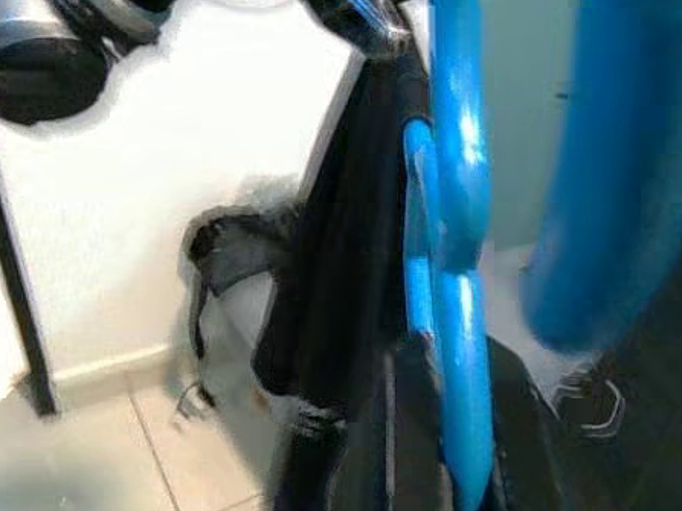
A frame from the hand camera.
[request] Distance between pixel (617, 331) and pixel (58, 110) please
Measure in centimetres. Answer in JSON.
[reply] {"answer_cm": 33.0}
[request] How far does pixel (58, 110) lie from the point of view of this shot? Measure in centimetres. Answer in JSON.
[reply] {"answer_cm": 33.4}
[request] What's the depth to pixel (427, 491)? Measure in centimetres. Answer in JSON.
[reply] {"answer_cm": 6.4}
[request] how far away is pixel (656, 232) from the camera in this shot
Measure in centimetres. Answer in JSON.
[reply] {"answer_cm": 6.5}
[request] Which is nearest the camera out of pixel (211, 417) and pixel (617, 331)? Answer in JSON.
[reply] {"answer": "pixel (617, 331)"}
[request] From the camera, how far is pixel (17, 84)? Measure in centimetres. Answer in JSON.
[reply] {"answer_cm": 31.7}
